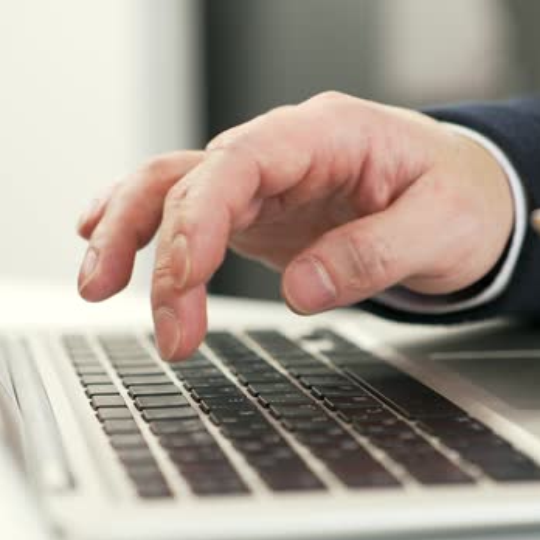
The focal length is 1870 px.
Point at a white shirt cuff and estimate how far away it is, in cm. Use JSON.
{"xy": [508, 261], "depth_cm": 57.6}
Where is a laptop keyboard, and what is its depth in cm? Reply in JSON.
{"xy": [283, 419], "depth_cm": 47.1}
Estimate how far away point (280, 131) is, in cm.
50.8
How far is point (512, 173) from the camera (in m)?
0.575
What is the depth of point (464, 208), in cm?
54.0
